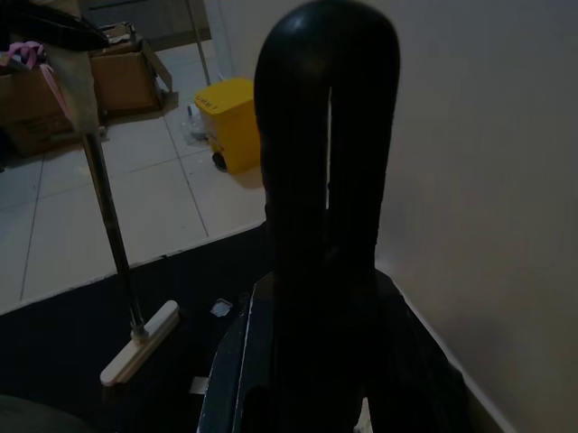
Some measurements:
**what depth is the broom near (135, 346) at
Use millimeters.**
Approximately 712 mm.

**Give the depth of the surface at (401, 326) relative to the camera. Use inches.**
About 2.8 in.

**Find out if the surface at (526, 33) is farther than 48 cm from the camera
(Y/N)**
N

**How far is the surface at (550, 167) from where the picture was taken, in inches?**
The surface at (550, 167) sits about 14.4 in away.

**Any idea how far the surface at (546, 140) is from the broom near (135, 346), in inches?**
Around 29.0 in, point to point.

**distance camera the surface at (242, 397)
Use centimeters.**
Estimated at 6.1 cm.

